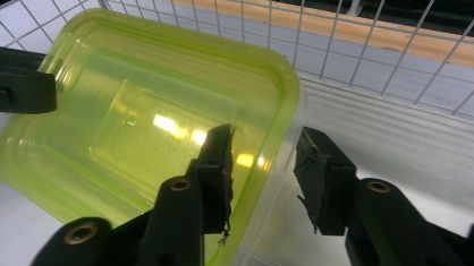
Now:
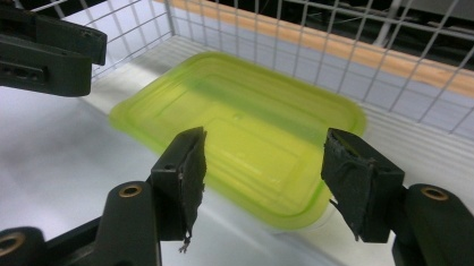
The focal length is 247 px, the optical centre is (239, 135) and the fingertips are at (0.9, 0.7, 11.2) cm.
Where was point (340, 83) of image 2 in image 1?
[294, 58]
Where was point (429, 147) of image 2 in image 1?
[392, 122]
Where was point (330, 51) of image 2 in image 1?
[276, 20]
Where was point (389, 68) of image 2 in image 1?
[343, 34]
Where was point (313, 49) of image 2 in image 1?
[257, 20]
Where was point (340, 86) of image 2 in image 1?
[294, 62]
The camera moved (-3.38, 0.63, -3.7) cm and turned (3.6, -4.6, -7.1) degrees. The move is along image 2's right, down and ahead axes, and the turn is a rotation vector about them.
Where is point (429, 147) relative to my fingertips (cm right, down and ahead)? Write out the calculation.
In image 1: (392, 122)
Lens distortion: small
Corrected for the turn = (392, 122) rotated by (-3.6, 4.6, 7.1) degrees = (421, 159)
Disparity in y = 159 - 147 = 12 px
Pixels from centre = 159 - 135 = 24 px
Depth = (focal length * move down - pixels from centre * move ahead) / disparity = (247 * 0.63 - 24 * (-3.7)) / 12 = (155.61 - (-88.8)) / 12 = 244.41 / 12 = 20.4 cm
Right of the camera = (x - centre x) * depth / focal length = (429 - 239) * 20.4 / 247 = 15.7 cm
Down from the camera = (y - centre y) * depth / focal length = (147 - 135) * 20.4 / 247 = 1.0 cm
Offset = (right, down, depth) - fingertips = (15.7, 1.0, 20.4) - (0.9, 0.7, 11.2) = (14.8, 0.3, 9.2) cm
Between the fingers? no
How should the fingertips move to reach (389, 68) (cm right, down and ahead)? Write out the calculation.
In image 1: (343, 34)
Lens distortion: small, but there's too little parallax to triangulate reliably
Estimated depth ≈ 29.0 cm
Right of the camera ≈ 17.7 cm
Down from the camera ≈ -8.0 cm
Offset = (right, down, depth) - fingertips = (17.7, -8.0, 29.0) - (0.9, 0.7, 11.2) = (16.8, -8.7, 17.8) cm
Between the fingers? no
